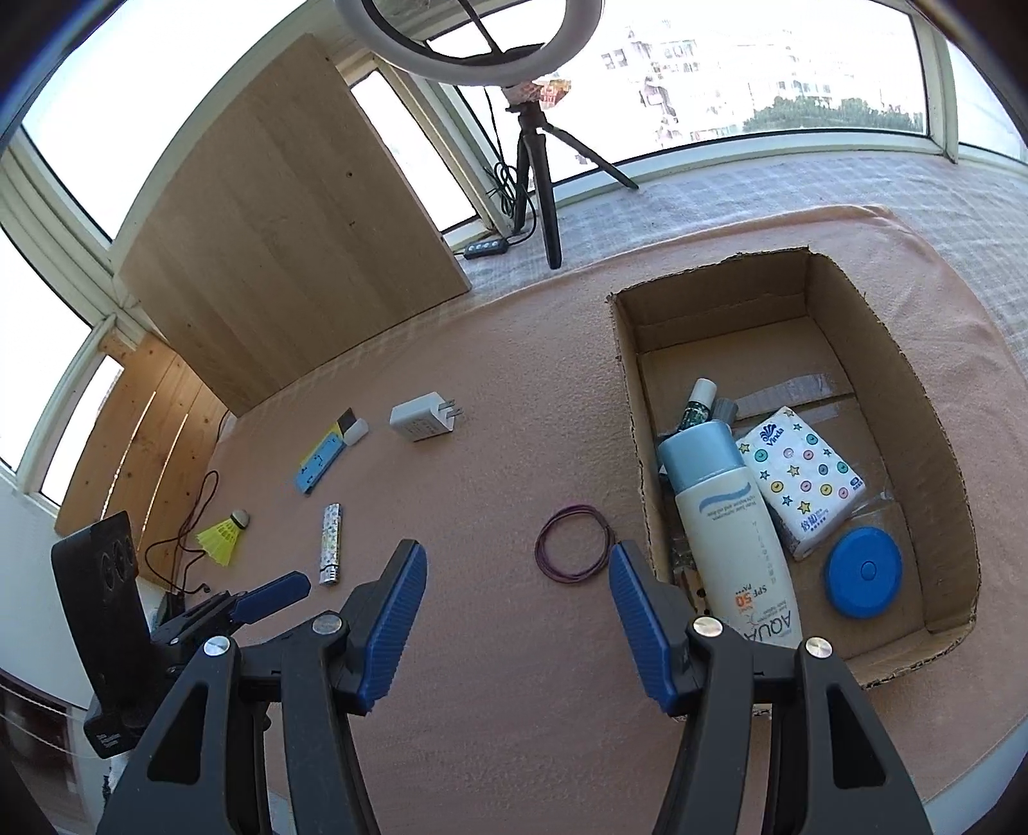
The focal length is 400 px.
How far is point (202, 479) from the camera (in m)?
0.614
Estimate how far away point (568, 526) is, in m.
0.257
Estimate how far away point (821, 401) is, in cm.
20.7
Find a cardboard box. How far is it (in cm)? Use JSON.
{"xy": [779, 329], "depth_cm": 24.5}
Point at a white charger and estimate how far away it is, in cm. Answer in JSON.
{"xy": [426, 415], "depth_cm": 32.9}
